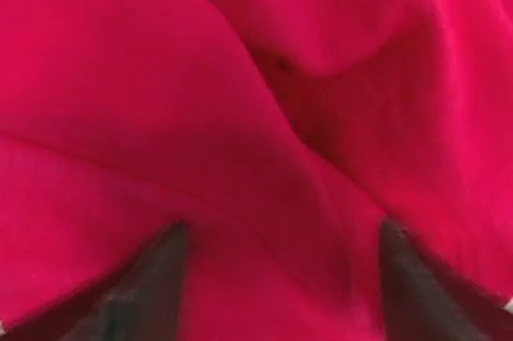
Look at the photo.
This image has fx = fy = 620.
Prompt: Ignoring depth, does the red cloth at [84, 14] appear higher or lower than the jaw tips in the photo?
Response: higher

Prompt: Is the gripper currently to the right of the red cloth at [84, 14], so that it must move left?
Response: yes

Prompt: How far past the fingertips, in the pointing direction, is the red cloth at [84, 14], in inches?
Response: 0.6 inches

